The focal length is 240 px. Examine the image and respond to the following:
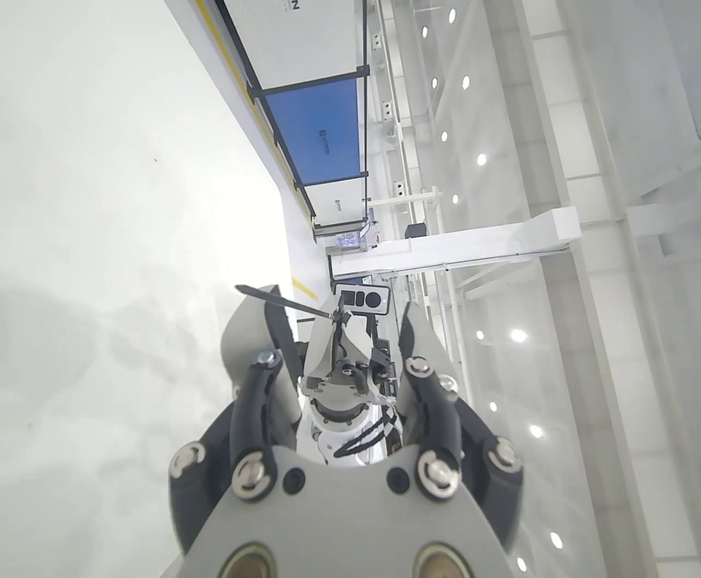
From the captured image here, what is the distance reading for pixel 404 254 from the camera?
10.597ft

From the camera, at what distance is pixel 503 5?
2.961m

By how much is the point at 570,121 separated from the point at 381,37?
3372 mm

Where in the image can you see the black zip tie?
(285, 301)

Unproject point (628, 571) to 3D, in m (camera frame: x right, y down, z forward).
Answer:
(2.881, 2.806, 2.420)

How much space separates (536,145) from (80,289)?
4020mm

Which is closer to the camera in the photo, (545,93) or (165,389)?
(165,389)

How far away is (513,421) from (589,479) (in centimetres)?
91.7

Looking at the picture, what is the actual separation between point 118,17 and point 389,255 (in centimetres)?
324.2

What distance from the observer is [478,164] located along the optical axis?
139.77 inches

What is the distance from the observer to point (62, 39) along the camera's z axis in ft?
0.521

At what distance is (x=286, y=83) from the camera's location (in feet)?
4.992

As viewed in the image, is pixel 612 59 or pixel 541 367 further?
pixel 541 367

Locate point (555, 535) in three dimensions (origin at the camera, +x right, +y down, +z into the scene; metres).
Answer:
(2.750, 3.138, 3.111)

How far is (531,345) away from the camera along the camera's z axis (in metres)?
3.177

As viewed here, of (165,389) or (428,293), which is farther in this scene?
(428,293)

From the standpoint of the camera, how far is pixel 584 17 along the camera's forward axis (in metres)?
2.478

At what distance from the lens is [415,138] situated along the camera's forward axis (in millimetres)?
4464
